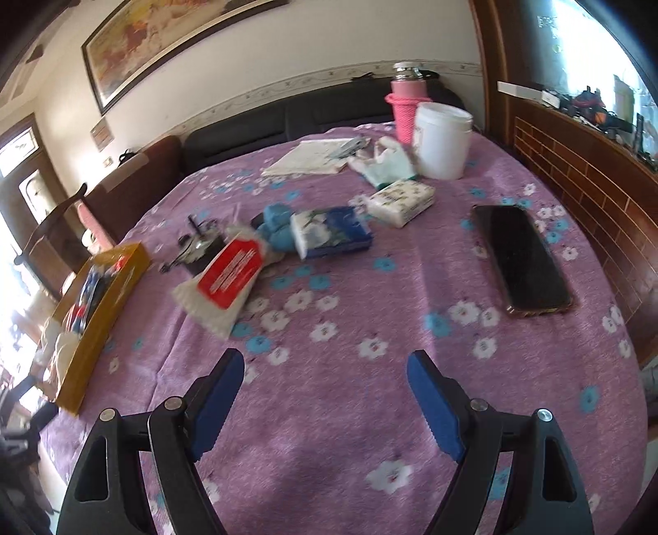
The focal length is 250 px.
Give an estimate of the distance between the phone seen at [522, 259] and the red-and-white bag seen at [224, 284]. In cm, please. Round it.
29cm
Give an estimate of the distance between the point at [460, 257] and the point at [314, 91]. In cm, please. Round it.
152cm
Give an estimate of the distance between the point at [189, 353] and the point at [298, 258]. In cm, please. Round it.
15cm
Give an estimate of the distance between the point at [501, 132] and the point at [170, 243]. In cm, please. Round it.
160cm
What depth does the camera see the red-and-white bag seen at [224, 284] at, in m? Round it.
0.23m
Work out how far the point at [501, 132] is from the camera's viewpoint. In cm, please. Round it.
97cm
